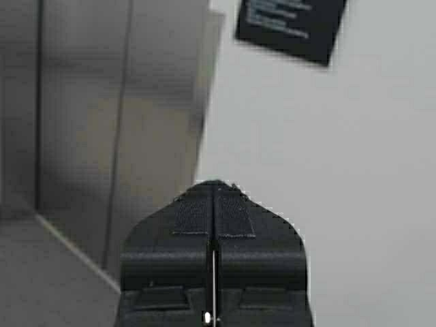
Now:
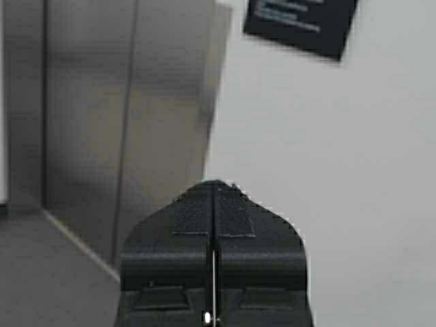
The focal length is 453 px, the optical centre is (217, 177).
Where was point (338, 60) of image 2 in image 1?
[327, 66]
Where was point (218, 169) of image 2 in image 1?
[209, 174]
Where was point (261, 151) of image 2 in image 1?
[252, 156]
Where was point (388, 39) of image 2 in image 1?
[375, 45]
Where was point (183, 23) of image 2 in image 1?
[176, 29]
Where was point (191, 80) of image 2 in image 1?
[184, 85]
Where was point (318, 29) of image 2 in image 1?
[307, 35]
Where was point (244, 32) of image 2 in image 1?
[233, 37]
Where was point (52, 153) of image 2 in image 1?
[46, 158]
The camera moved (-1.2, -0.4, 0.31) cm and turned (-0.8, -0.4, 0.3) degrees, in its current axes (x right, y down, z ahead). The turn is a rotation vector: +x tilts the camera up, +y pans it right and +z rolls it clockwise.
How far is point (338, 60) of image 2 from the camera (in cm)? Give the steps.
Match in image 1: (327, 66)
Lens distortion: small
Without the rotation = (327, 66) rotated by (0.8, 0.4, -0.3) degrees = (330, 58)
Parallax in x = 330 - 338 = -8 px, too small to triangulate
Estimated depth: about 67.3 cm
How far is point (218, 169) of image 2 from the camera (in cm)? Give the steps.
Match in image 1: (209, 174)
Lens distortion: small
Without the rotation = (209, 174) rotated by (0.8, 0.4, -0.3) degrees = (212, 168)
Parallax in x = 212 - 218 = -6 px, too small to triangulate
Estimated depth: about 88.5 cm
